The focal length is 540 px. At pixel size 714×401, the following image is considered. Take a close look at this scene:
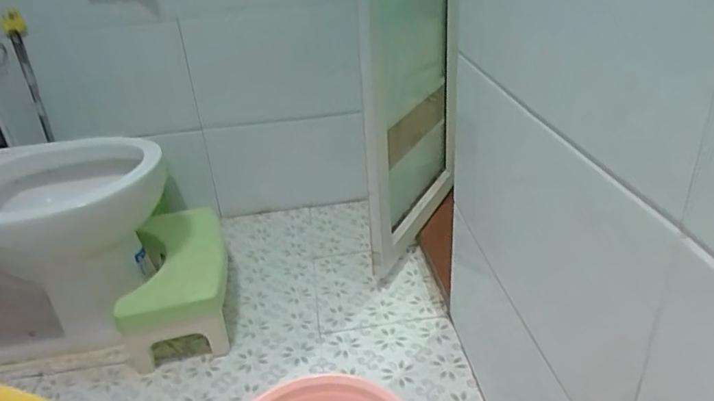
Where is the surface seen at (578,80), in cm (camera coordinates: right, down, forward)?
(44.1, -24.0, 108.0)

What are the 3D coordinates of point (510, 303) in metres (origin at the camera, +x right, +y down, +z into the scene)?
(0.309, 0.208, 1.096)

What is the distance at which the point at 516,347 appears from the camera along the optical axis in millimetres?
1047

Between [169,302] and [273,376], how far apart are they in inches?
10.69

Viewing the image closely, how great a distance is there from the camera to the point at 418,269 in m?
1.419

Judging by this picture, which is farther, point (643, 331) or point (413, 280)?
point (413, 280)

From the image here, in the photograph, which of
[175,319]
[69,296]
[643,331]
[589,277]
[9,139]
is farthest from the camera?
[9,139]

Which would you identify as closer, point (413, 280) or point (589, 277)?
point (589, 277)

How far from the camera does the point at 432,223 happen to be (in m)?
1.548

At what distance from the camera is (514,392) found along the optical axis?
1.003 metres

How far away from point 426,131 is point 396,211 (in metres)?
0.262

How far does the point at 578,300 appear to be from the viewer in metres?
1.008

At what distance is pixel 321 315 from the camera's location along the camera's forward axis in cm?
128.2

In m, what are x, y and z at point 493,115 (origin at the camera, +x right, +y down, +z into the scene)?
(0.255, -0.160, 1.016)

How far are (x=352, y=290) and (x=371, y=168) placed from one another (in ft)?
1.055

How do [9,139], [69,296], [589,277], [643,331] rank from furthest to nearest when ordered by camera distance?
[9,139] > [69,296] > [589,277] > [643,331]

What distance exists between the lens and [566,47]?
1027mm

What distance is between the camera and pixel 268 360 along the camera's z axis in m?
1.189

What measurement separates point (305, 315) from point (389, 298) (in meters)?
0.204

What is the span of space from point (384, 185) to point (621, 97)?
52.6cm

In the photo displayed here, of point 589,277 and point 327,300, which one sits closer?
point 589,277

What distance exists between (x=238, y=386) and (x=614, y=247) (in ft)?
2.581

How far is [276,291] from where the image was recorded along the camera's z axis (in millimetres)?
1387
